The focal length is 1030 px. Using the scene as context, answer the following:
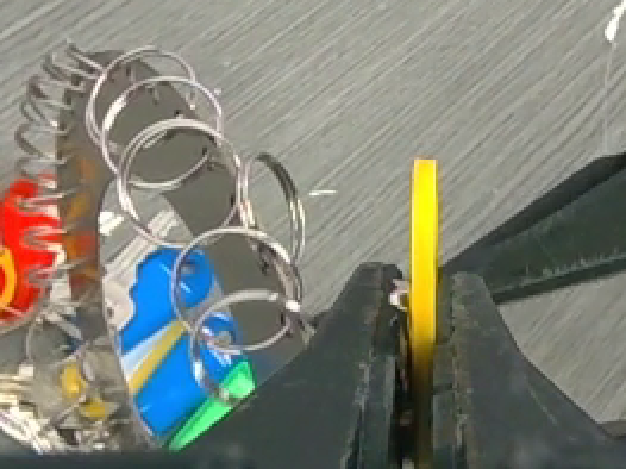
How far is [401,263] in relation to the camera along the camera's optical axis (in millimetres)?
364

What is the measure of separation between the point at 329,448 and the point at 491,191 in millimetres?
314

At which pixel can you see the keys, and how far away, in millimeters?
(17,398), 309 millimeters

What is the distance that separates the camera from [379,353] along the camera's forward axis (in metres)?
0.106

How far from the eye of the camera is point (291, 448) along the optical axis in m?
0.083

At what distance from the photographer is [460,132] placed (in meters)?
0.390

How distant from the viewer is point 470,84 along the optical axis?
398mm

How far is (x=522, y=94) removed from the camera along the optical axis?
1.328 feet

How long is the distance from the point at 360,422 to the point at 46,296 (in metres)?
0.243

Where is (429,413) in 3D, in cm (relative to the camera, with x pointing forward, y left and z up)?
(11.0, -1.3, -1.9)

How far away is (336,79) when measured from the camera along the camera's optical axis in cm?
37.9

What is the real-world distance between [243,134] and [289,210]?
0.102 ft

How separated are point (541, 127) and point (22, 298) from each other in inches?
8.15

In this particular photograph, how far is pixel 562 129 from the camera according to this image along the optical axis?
1.336ft

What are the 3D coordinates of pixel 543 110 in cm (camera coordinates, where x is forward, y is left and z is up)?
(40.7, -9.4, 5.0)

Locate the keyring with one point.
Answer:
(113, 110)

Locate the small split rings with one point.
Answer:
[186, 160]
